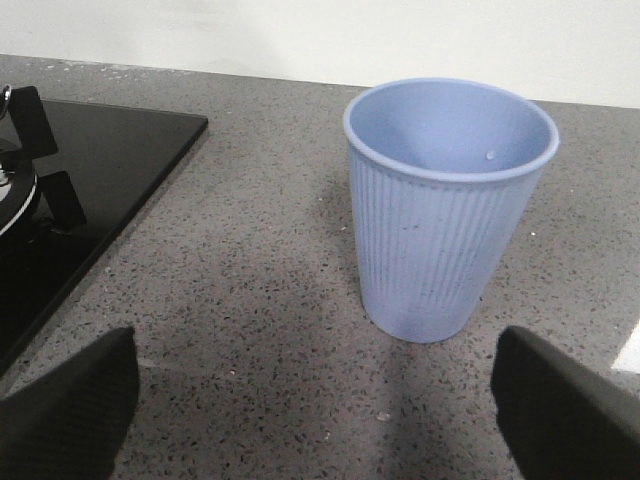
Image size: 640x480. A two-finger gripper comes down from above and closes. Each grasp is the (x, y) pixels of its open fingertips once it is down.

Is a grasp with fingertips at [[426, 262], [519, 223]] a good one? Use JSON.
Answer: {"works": false, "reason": "finger_hits_object"}

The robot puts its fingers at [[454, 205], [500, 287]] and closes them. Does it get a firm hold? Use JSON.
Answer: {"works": true}

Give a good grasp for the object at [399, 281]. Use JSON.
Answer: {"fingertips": [[331, 198], [550, 200]]}

